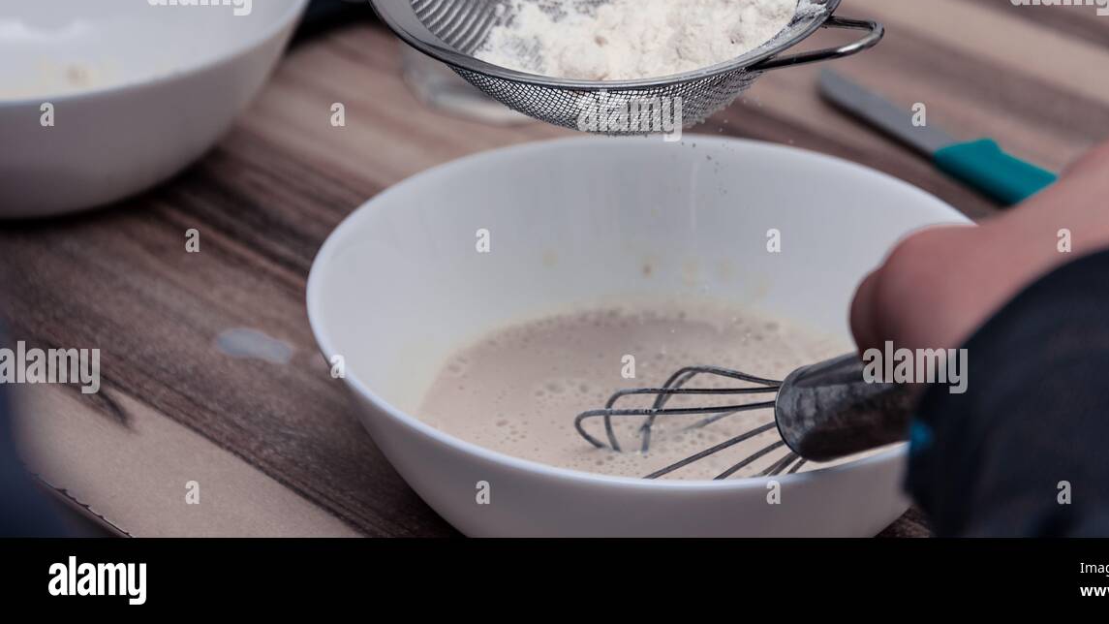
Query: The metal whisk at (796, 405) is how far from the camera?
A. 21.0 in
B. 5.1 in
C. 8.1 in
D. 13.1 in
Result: A
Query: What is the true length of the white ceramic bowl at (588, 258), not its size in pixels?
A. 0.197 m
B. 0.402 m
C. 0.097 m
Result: A
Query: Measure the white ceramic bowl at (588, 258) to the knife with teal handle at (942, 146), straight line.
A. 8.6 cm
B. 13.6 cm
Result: B
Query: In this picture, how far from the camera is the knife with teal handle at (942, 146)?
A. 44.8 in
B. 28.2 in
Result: B
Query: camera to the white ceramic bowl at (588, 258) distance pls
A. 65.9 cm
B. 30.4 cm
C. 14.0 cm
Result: A
